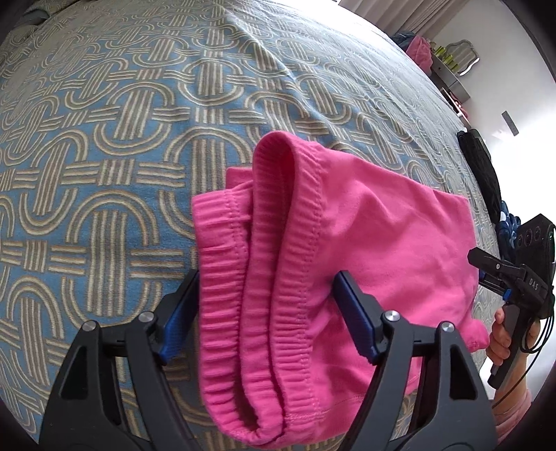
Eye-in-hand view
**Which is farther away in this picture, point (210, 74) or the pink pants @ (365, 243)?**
point (210, 74)

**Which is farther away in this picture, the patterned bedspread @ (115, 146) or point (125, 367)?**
patterned bedspread @ (115, 146)

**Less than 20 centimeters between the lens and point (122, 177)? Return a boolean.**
true

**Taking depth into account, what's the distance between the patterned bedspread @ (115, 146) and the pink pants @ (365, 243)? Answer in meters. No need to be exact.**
0.18

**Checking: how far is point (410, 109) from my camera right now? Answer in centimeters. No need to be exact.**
30

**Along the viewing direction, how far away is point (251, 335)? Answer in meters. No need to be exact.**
0.08

